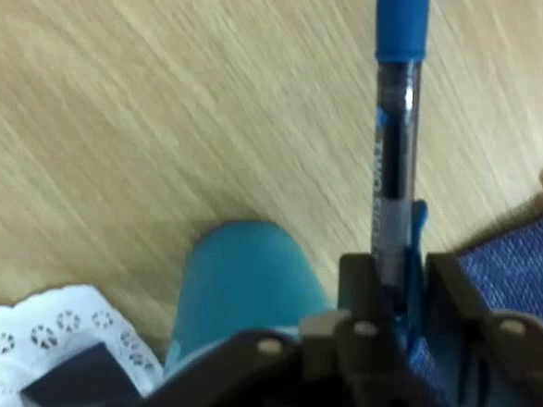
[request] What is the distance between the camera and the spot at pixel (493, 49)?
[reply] approx. 30.8 centimeters
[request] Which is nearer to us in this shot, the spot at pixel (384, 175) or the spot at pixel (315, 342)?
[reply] the spot at pixel (315, 342)
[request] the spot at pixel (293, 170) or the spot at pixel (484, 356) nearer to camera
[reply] the spot at pixel (484, 356)
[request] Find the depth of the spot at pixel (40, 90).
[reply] approx. 29.0 centimeters
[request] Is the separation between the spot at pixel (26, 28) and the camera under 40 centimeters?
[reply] yes
